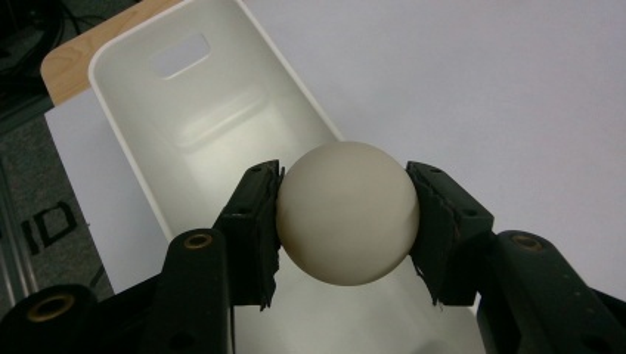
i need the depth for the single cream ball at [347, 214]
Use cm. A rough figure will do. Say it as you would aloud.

Eight centimetres

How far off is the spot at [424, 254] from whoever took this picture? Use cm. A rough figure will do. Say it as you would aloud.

Nine centimetres

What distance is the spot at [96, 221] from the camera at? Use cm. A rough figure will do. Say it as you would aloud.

Twenty-six centimetres

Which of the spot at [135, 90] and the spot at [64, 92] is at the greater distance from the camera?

The spot at [64, 92]

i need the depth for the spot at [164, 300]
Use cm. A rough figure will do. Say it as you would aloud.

Five centimetres

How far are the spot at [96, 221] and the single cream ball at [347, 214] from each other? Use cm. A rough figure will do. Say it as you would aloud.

Twenty-five centimetres

